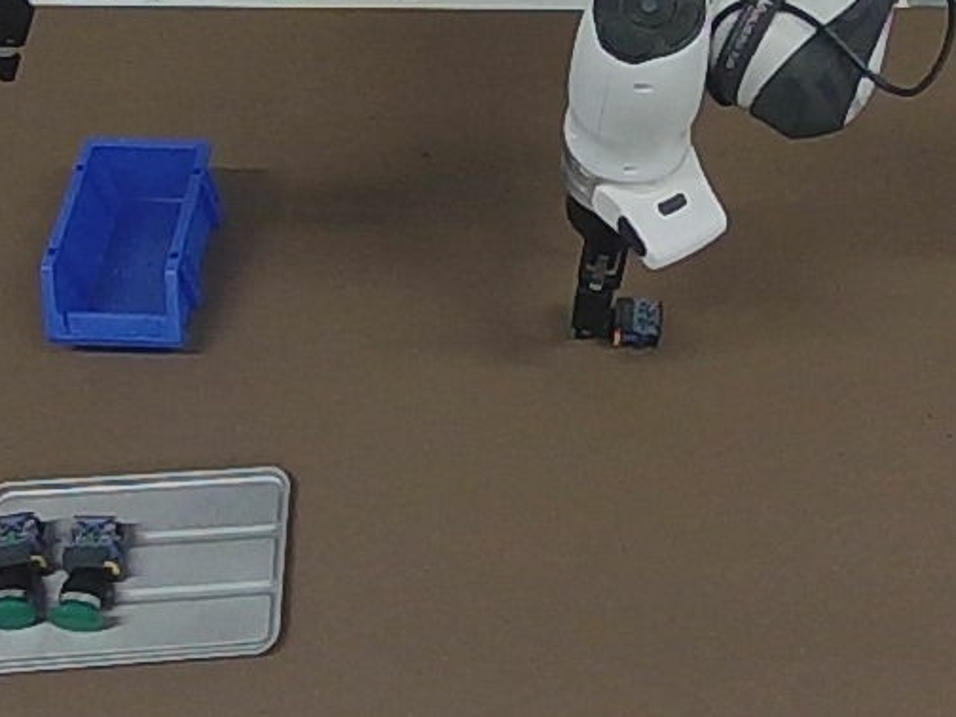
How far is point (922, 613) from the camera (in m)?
0.878
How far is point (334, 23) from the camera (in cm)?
122.4
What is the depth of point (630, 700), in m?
0.839
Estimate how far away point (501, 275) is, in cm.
104.6
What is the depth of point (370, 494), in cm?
92.3
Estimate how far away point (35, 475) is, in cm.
92.1
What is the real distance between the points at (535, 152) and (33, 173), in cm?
47.5
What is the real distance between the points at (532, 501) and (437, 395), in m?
0.123
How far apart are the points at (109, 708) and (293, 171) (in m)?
0.491
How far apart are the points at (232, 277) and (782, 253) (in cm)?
49.7
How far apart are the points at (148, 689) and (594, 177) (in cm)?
48.6
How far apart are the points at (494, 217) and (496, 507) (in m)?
0.284
